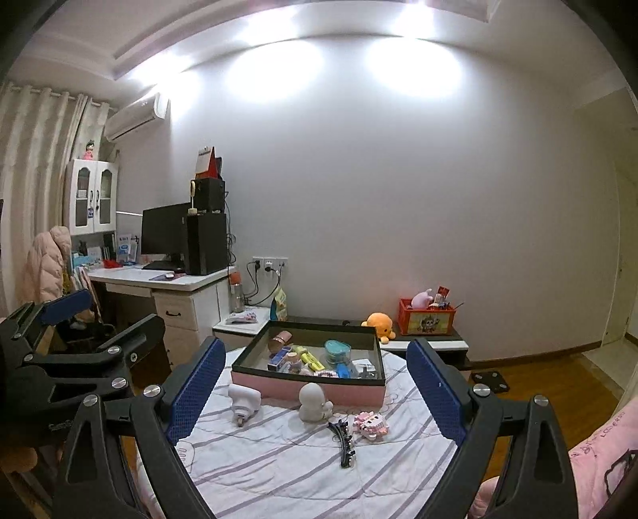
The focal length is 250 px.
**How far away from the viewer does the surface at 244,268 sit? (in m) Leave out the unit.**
1.64

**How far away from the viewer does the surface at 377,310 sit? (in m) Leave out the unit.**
1.56

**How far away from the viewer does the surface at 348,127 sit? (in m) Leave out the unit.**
1.37

